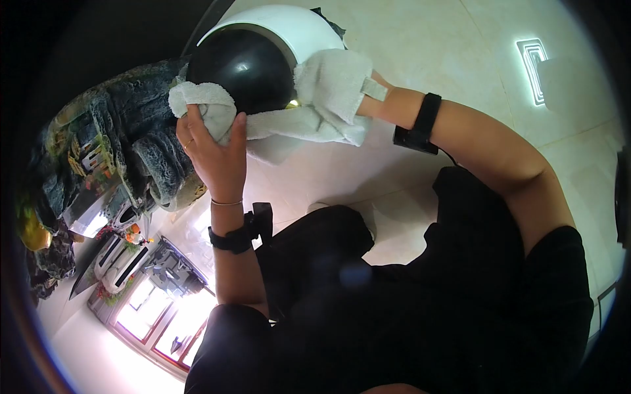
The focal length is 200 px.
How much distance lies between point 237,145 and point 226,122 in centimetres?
3.3

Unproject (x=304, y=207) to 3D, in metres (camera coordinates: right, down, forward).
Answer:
(-0.069, 0.039, 0.771)

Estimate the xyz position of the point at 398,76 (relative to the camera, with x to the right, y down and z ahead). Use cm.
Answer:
(16.7, -26.9, 37.0)

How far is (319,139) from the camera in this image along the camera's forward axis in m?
0.271

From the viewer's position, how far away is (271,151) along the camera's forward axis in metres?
0.304

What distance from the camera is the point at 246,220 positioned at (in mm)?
287

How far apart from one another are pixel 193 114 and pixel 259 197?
0.696m

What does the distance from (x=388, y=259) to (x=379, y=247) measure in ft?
0.225

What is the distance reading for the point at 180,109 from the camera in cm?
19.6

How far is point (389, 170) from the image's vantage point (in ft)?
1.814

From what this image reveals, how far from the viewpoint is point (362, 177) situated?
0.603 meters

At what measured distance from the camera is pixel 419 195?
557 mm

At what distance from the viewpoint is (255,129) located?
24.5cm

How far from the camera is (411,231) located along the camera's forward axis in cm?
64.2

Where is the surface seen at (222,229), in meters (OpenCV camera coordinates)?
(-0.141, 0.045, 0.257)
